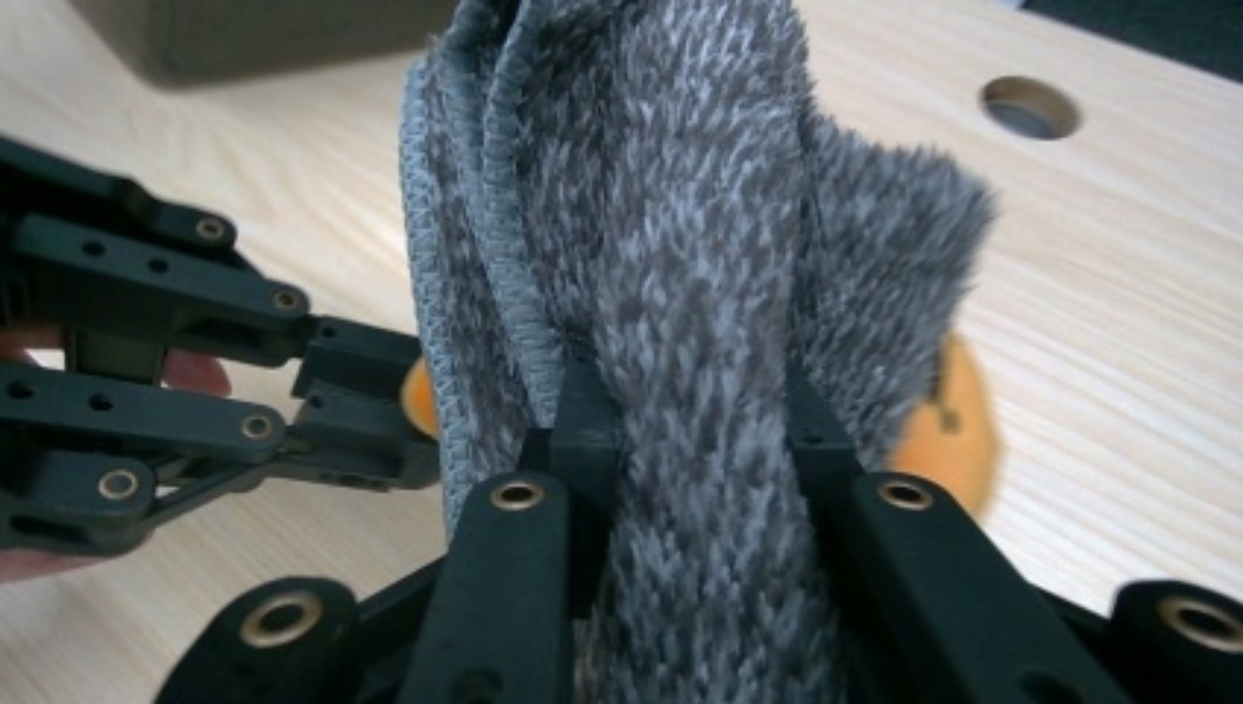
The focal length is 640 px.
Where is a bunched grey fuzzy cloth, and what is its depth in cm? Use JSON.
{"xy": [690, 221], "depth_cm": 7.6}
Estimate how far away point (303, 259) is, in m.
0.272
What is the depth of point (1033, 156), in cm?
30.9
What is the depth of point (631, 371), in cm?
7.4
